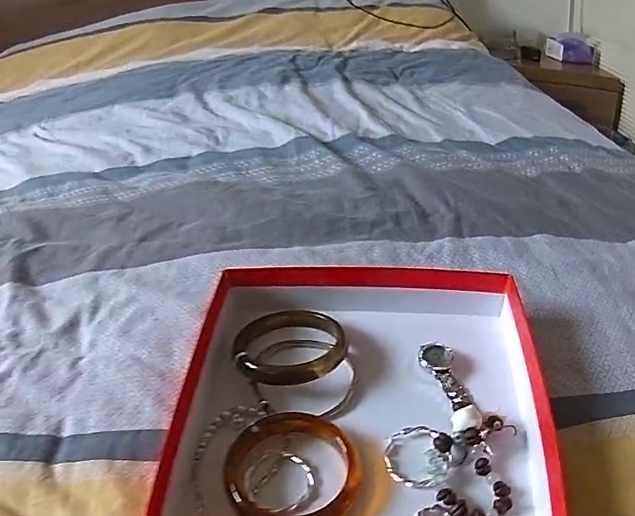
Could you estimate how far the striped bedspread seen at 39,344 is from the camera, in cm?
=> 38.5 centimetres
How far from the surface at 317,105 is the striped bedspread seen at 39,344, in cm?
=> 56.1 centimetres
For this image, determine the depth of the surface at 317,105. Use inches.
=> 31.7 inches
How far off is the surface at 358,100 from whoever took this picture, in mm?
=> 838 millimetres
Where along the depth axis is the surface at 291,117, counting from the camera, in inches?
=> 30.4 inches
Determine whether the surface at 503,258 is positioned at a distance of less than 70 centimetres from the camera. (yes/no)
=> Yes
